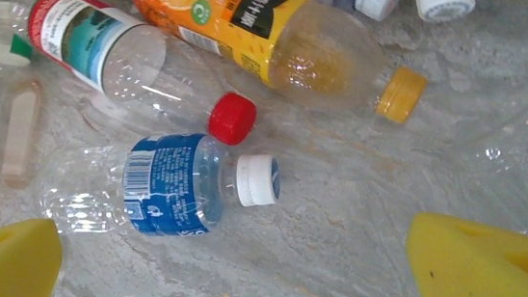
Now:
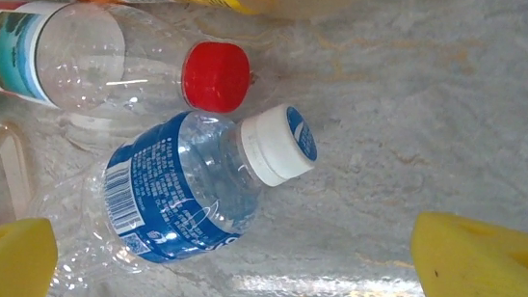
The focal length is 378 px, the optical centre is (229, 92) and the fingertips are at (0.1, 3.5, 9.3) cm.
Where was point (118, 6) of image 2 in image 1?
[178, 40]
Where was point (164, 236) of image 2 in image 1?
[159, 212]
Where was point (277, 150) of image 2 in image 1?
[258, 183]
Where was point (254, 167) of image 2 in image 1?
[239, 188]
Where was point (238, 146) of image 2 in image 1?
[232, 171]
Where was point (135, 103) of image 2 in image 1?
[156, 109]
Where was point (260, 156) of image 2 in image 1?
[245, 183]
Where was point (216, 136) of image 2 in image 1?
[219, 158]
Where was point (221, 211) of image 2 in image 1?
[204, 209]
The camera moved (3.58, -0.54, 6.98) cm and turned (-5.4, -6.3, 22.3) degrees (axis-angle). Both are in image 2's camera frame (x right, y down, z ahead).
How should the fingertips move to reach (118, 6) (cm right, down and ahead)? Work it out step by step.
Match in image 1: (178, 40)
Lens distortion: small
Corrected for the turn = (178, 40) rotated by (5.4, 6.3, -22.3) degrees = (196, 20)
Shift in x = 196 - 118 = 78 px
Pixels from centre = 196 - 229 = -33 px
Depth = (focal length × move right - pixels from centre × move ahead) / shift = (378 × 3.58 - (-33) × 6.98) / 78 = (1353.24 - (-230.34)) / 78 = 1583.58 / 78 = 20.3 cm
Right of the camera = (x - centre x) × depth / focal length = (118 - 229) × 20.3 / 378 = -6.0 cm
Down from the camera = (y - centre y) × depth / focal length = (6 - 92) × 20.3 / 378 = -4.6 cm
Offset = (right, down, depth) - fingertips = (-6.0, -4.6, 20.3) - (0.1, 3.5, 9.3) = (-6.1, -8.1, 11.0) cm
Would closing now pinch that exact spot? no
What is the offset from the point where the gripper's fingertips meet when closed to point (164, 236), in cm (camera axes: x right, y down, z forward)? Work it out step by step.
Match in image 1: (159, 212)
Lens distortion: small
Corrected for the turn = (159, 212) rotated by (5.4, 6.3, -22.3) degrees = (244, 183)
Shift in x = 244 - 164 = 80 px
Pixels from centre = 244 - 229 = 15 px
Depth = (focal length × move right - pixels from centre × move ahead) / shift = (378 × 3.58 - 15 × 6.98) / 80 = (1353.24 - 104.7) / 80 = 1248.54 / 80 = 15.6 cm
Right of the camera = (x - centre x) × depth / focal length = (164 - 229) × 15.6 / 378 = -2.7 cm
Down from the camera = (y - centre y) × depth / focal length = (236 - 92) × 15.6 / 378 = 5.9 cm
Offset = (right, down, depth) - fingertips = (-2.7, 5.9, 15.6) - (0.1, 3.5, 9.3) = (-2.8, 2.4, 6.3) cm
Would closing now pinch that exact spot? no
